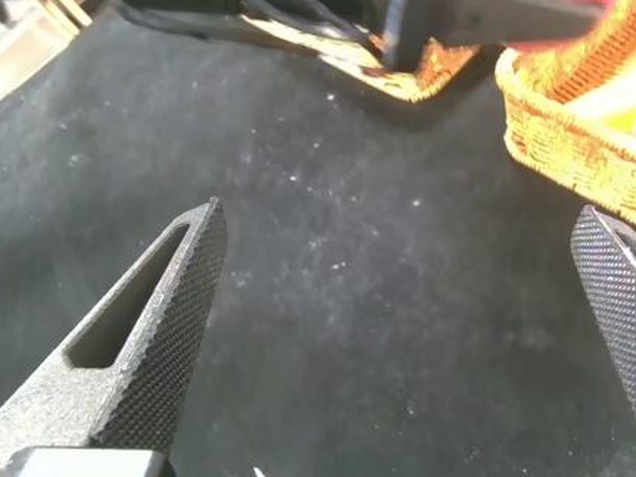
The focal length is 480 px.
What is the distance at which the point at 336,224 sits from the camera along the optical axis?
368 mm

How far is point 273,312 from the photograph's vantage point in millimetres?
353

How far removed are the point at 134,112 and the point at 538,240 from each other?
0.47 m

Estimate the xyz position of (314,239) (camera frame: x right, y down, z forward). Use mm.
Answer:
(-2, 1, 371)

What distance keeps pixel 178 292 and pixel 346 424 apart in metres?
0.21

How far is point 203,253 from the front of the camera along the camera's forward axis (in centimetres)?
12.4

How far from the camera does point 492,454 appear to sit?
24.6cm

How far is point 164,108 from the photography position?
0.55 meters

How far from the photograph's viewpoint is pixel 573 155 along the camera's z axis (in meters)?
0.27

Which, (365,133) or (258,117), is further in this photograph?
(258,117)

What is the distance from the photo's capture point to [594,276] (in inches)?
4.77

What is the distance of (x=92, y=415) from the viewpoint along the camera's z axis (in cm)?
8.0

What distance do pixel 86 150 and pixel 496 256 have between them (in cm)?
47.6

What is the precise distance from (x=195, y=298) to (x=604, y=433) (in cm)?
22.4

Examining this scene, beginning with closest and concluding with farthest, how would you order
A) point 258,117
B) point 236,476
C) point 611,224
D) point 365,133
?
point 611,224
point 236,476
point 365,133
point 258,117

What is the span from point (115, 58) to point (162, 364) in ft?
2.17

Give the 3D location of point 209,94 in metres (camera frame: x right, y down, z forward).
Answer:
(-0.115, -0.154, 0.526)

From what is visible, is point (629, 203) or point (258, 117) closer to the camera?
point (629, 203)

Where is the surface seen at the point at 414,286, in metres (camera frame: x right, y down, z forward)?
(0.065, 0.032, 0.315)

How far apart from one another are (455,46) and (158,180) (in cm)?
36.4

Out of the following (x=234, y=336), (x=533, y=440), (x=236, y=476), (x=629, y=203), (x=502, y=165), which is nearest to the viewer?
(x=533, y=440)

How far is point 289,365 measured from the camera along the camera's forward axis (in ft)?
1.07

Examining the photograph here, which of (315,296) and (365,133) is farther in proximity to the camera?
(365,133)
